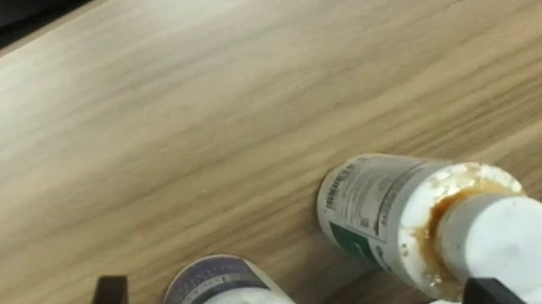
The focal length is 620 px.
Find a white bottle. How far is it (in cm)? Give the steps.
Pixel: (438, 218)
Edge pixels: (433, 297), (445, 162)
Apparent size = √((445 - 433)² + (297 - 162)²) = 136 px
Physical size ≈ 3.9 cm
Distance from the camera = focal length × physical size / apparent size = 620 × 3.9 / 136 = 17.8 cm
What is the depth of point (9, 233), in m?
0.244
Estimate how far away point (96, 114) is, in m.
0.241
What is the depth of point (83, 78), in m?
0.239
